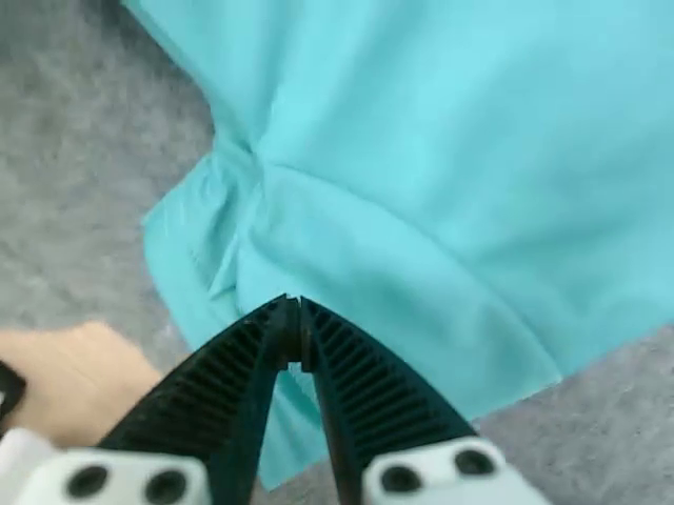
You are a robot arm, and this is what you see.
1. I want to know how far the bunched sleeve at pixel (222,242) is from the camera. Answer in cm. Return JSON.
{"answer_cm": 15.5}
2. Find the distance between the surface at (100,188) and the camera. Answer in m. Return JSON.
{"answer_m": 0.146}
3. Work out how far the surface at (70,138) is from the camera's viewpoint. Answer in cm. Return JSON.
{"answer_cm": 14.0}
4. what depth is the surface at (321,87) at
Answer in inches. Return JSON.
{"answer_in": 5.6}
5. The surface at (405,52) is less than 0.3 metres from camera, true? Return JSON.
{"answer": true}
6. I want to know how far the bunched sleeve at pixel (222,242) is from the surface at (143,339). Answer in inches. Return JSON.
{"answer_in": 1.8}
